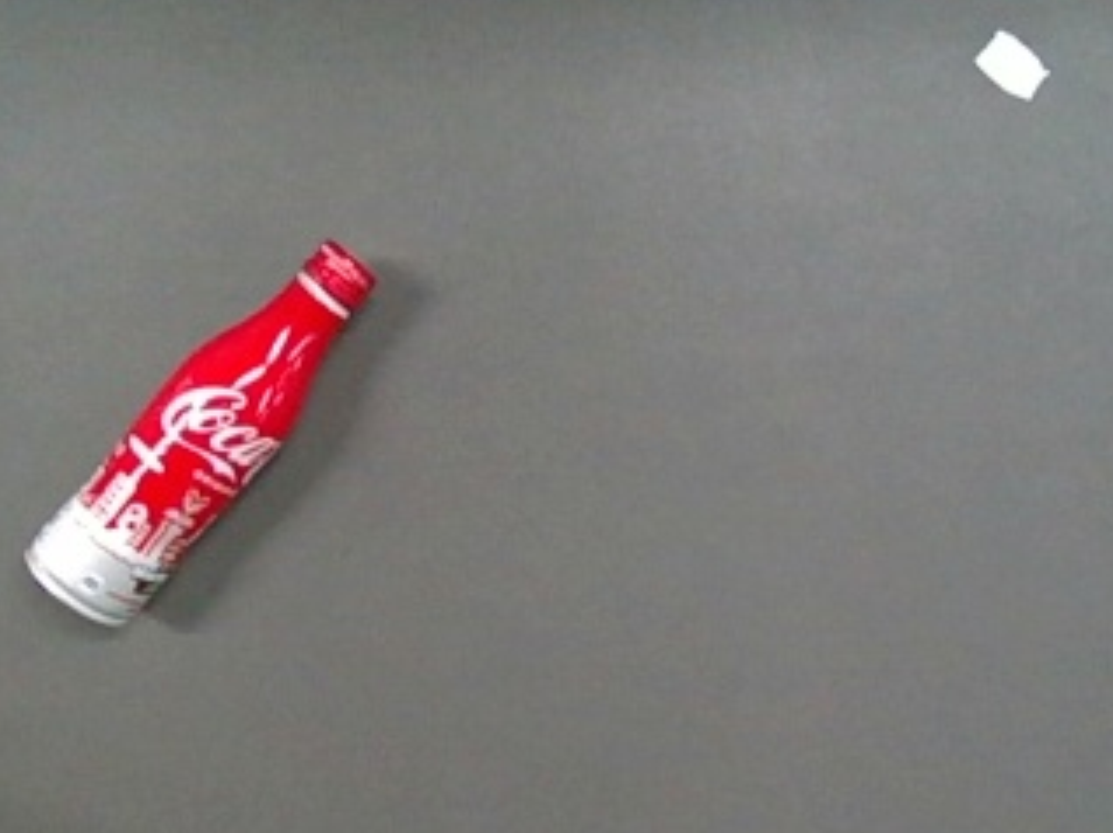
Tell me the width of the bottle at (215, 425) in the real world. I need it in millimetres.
50 mm.

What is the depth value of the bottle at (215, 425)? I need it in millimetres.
545 mm.

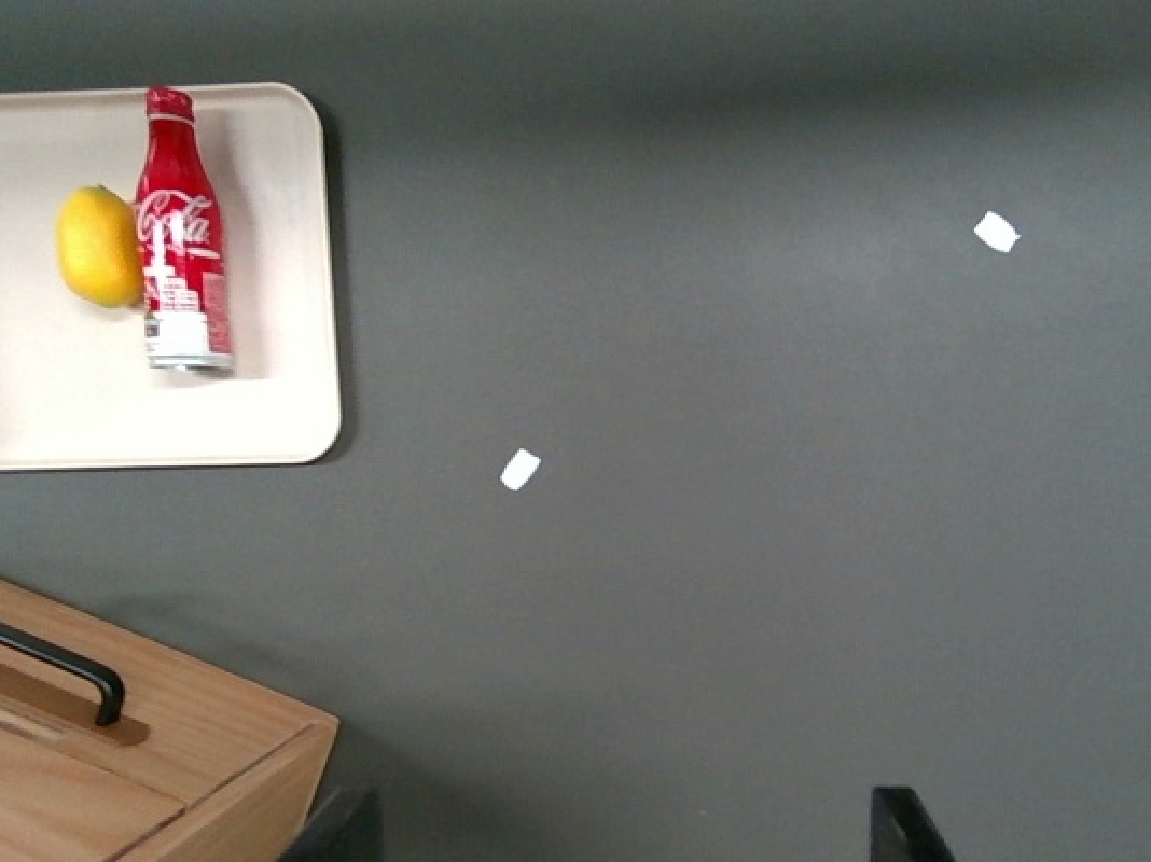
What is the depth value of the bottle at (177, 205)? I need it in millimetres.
543 mm.

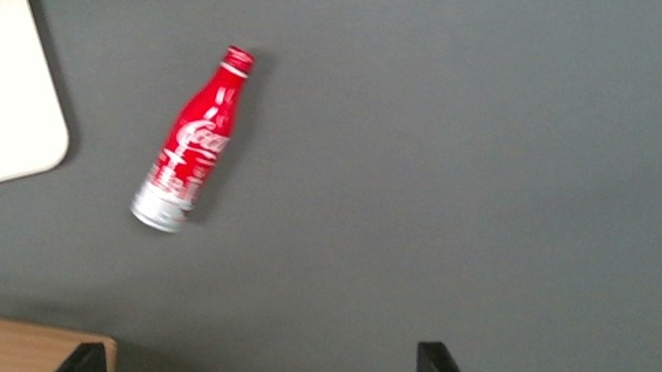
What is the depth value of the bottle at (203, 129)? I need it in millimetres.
483 mm.

